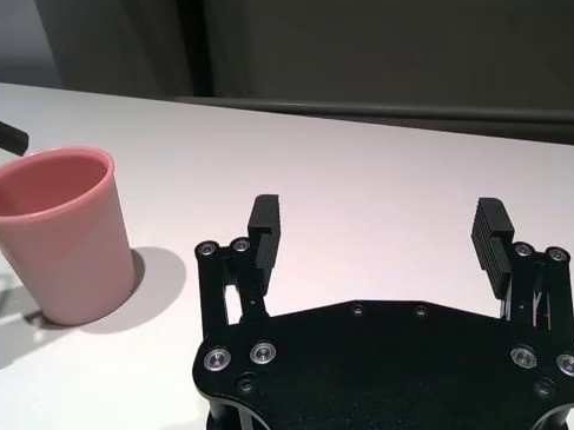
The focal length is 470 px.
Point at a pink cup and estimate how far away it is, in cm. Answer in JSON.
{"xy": [33, 226], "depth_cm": 21.6}
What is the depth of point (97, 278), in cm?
25.4
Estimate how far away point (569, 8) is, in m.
0.837
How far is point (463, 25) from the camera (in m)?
0.874
